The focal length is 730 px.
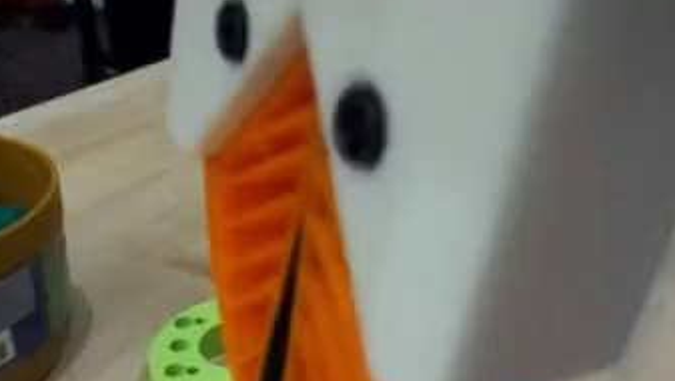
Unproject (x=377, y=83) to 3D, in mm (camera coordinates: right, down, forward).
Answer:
(5, -13, 92)

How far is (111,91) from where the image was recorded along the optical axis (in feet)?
2.43

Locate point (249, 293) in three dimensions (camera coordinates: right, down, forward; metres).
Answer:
(-0.018, 0.022, 0.154)

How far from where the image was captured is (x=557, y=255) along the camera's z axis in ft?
0.26

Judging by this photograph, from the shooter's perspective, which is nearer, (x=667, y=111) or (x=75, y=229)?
(x=667, y=111)

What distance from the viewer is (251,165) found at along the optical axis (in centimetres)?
14.9

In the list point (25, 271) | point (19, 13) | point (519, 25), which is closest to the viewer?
point (519, 25)

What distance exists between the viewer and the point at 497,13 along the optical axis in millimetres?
74

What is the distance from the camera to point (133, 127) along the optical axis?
66.9 centimetres

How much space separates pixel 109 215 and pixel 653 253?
0.49 meters

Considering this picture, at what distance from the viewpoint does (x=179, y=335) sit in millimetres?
394

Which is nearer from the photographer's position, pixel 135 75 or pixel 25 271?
pixel 25 271

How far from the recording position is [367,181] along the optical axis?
0.09 m

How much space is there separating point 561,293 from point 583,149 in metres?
0.02

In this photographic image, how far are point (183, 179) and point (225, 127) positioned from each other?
455mm

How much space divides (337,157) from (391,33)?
19 millimetres

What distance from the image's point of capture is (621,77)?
73mm

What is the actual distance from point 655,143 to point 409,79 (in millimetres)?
29

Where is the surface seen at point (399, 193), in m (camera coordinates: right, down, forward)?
(0.008, 0.000, 0.088)

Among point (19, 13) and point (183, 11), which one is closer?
point (183, 11)

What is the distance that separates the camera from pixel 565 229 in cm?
7.9

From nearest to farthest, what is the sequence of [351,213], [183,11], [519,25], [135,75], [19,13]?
1. [519,25]
2. [351,213]
3. [183,11]
4. [135,75]
5. [19,13]

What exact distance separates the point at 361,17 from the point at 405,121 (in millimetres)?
16
